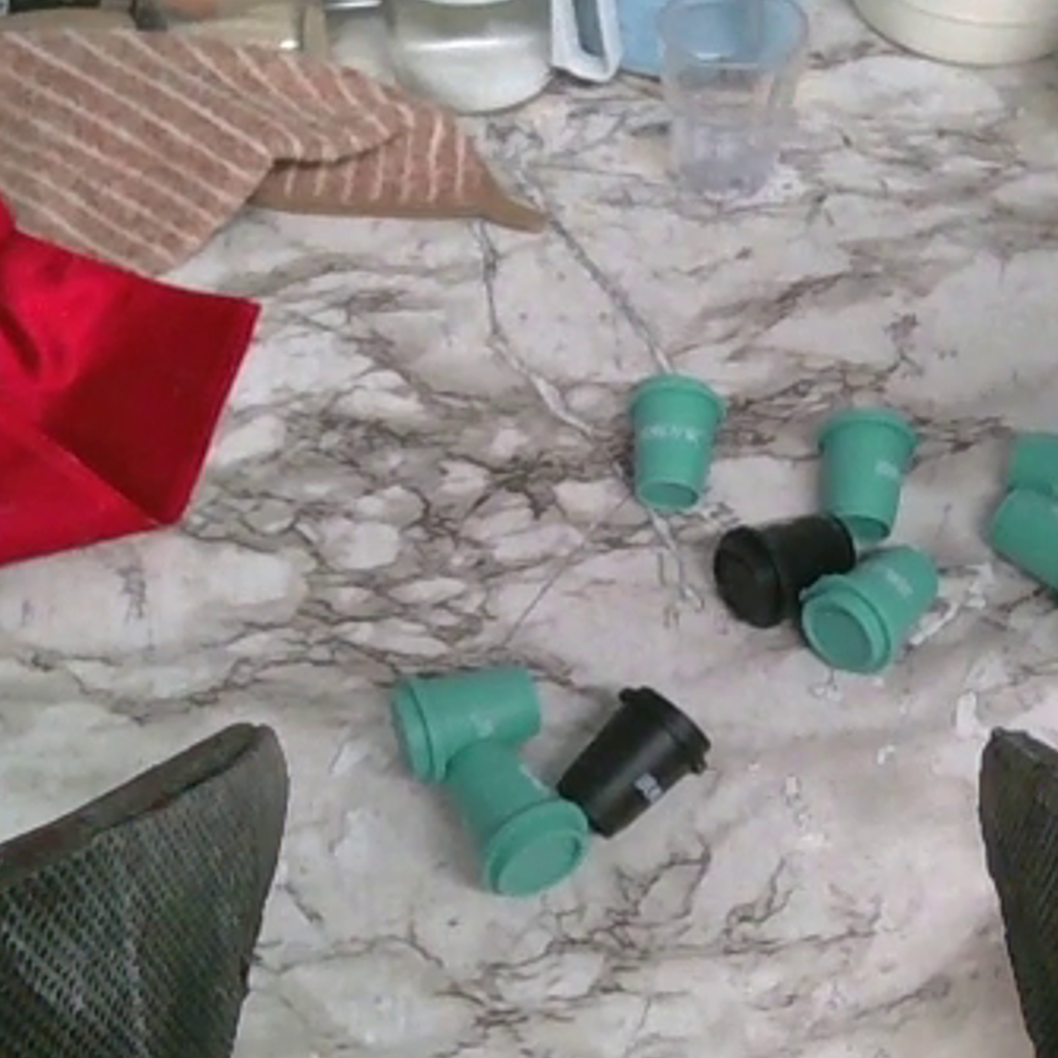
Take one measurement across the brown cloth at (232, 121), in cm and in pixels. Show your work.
Actual size ≈ 8.3 cm
Endpoints: (212, 235), (246, 45)
Size in pixels = √((246 − 212)² + (235 − 45)²) = 193 px
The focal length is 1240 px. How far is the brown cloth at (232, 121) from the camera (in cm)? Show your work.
Depth = focal length × actual size / size in pixels = 1240 × 8.3 / 193 = 53.3 cm
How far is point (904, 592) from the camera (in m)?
0.412
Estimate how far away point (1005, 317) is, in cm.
52.0
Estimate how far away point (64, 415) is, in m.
0.477
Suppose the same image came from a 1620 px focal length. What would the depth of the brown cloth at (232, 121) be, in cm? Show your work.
Depth = focal length × actual size / size in pixels = 1620 × 8.3 / 193 = 69.7 cm
